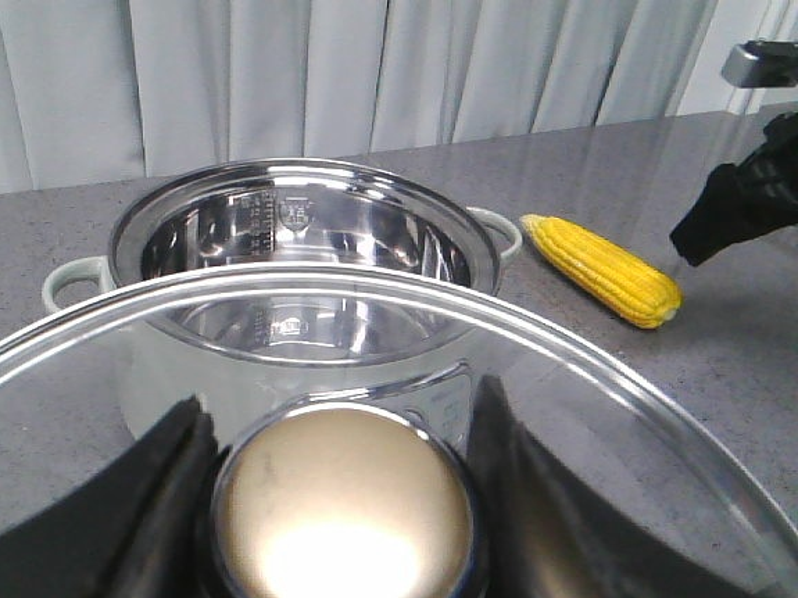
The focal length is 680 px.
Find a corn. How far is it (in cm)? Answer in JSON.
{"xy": [641, 294], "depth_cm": 58.4}
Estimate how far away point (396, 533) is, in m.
0.095
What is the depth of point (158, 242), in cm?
43.5
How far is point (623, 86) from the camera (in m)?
1.020
